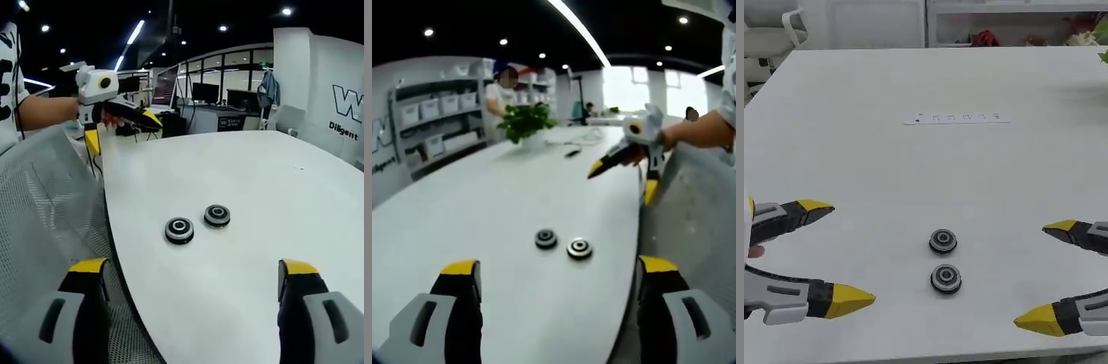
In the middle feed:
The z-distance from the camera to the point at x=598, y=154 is 0.8 m.
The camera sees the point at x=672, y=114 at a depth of 3.7 m.
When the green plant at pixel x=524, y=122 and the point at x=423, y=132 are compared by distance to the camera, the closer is the green plant at pixel x=524, y=122.
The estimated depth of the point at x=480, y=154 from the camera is 1.2 m.
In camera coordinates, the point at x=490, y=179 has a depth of 0.6 m.
